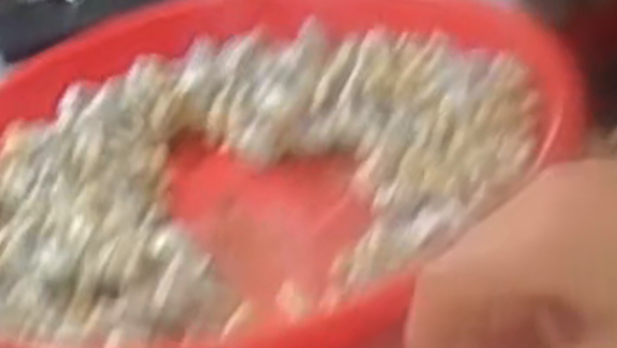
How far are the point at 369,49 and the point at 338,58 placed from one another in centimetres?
1.6

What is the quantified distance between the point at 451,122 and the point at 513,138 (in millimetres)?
26

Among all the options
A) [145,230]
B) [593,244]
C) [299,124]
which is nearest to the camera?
[593,244]

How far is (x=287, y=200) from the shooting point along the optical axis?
1.684ft

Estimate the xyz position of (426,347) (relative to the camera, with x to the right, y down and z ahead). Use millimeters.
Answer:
(35, 51, 350)

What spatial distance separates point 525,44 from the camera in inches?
20.93

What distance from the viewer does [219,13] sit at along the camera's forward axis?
0.644 m

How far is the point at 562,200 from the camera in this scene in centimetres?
32.2

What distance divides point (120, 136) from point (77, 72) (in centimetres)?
12.3

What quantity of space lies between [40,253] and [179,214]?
0.217ft

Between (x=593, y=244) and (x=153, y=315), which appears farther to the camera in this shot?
(x=153, y=315)

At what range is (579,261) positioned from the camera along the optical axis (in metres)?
0.319

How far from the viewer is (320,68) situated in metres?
0.578

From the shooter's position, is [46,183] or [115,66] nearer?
[46,183]

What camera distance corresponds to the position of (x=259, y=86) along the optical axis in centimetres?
57.9

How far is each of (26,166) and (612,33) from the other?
0.946 metres

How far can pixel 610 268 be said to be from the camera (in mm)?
318

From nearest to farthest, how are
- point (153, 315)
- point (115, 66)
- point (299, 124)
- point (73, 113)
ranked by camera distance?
point (153, 315) → point (299, 124) → point (73, 113) → point (115, 66)

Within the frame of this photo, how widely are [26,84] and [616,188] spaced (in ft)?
1.360

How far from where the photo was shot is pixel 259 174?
529 millimetres

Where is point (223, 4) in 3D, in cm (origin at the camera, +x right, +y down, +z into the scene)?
(-4.6, -9.2, 64.2)

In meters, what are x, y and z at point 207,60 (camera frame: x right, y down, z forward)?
(-0.052, -0.059, 0.614)

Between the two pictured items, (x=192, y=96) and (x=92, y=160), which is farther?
(x=192, y=96)
